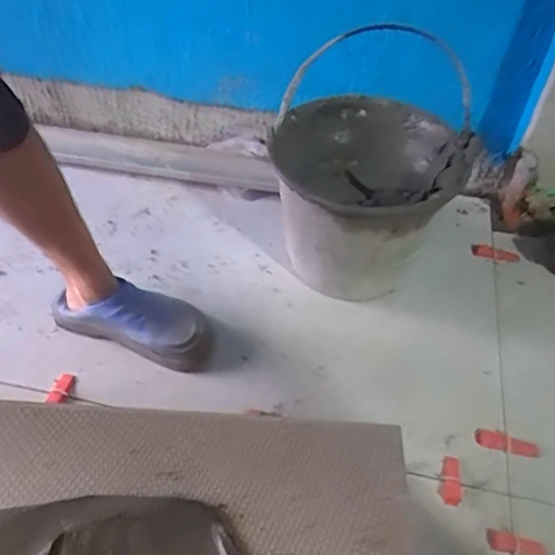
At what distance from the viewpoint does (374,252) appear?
85.5 centimetres

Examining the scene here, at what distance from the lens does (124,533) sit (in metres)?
0.472

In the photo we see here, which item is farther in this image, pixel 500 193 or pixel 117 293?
pixel 500 193

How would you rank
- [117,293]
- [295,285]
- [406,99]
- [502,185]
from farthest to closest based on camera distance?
1. [502,185]
2. [295,285]
3. [406,99]
4. [117,293]

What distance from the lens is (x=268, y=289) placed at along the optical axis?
3.316ft

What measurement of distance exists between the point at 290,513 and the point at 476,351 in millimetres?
564

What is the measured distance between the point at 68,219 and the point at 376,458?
1.745 ft

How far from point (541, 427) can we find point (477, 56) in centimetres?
66.1

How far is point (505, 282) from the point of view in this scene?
1037 millimetres

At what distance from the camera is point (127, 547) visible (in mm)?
466

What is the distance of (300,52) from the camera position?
1.101 m

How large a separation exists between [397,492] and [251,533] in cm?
14.0

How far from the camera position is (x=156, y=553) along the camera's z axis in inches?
18.28

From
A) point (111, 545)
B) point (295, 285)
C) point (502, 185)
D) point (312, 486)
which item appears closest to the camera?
point (111, 545)

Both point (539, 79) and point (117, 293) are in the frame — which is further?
point (539, 79)

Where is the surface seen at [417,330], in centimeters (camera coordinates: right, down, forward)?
(24.3, 9.2, 98.1)

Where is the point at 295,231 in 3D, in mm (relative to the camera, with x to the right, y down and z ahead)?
(30, -76, 928)

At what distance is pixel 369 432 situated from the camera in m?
0.550

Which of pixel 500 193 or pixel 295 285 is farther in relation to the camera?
pixel 500 193

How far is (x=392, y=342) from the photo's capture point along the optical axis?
3.149 feet

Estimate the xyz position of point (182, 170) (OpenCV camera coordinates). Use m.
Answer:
(-0.202, -0.226, 1.197)

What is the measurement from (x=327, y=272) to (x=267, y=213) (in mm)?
227

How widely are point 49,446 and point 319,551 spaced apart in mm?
264
